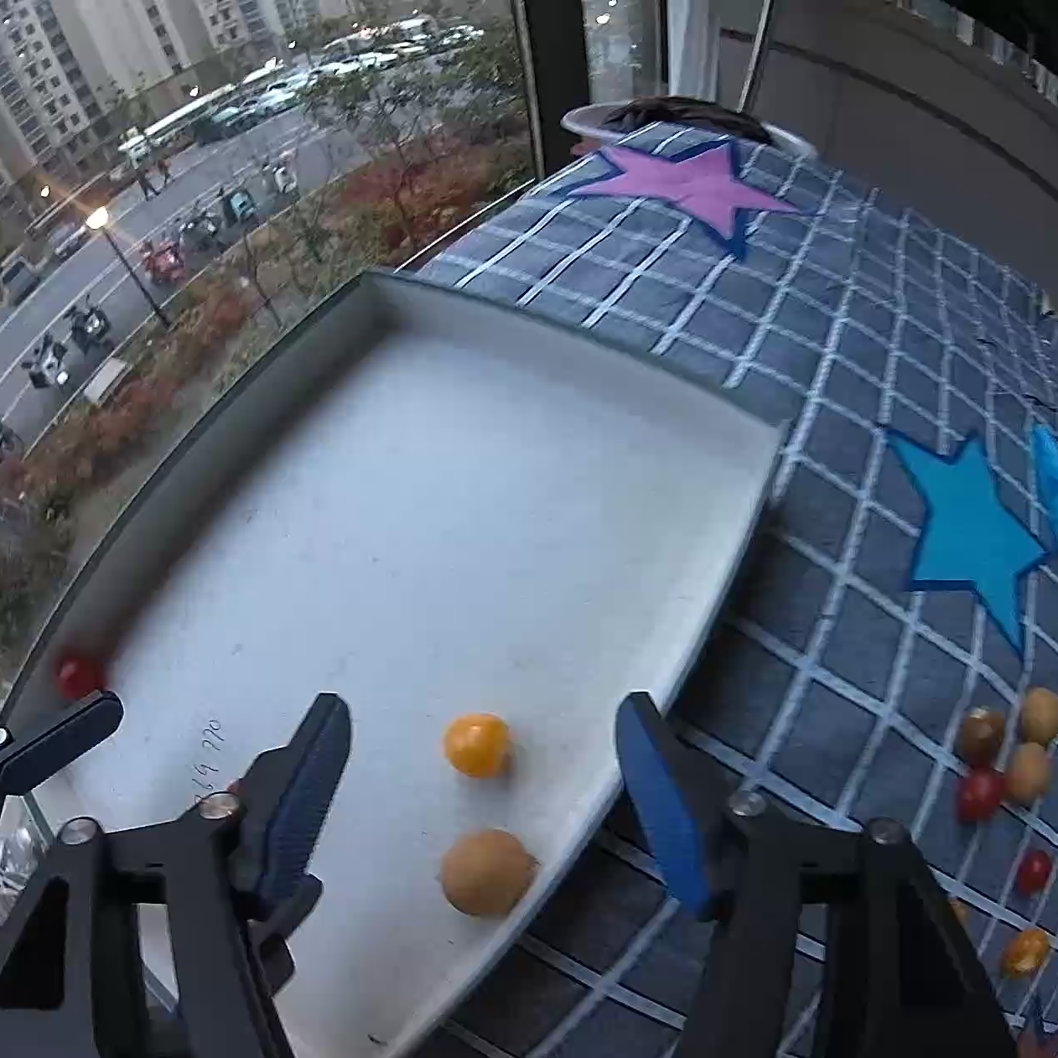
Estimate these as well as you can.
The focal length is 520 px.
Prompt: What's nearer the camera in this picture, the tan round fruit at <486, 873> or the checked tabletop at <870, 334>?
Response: The tan round fruit, it seems.

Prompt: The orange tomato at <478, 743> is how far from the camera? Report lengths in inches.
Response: 5.6 inches from the camera.

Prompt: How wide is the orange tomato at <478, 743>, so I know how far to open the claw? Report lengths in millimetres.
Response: Around 21 millimetres across.

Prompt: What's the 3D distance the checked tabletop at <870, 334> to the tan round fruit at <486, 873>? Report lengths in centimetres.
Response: Approximately 33.0 centimetres.

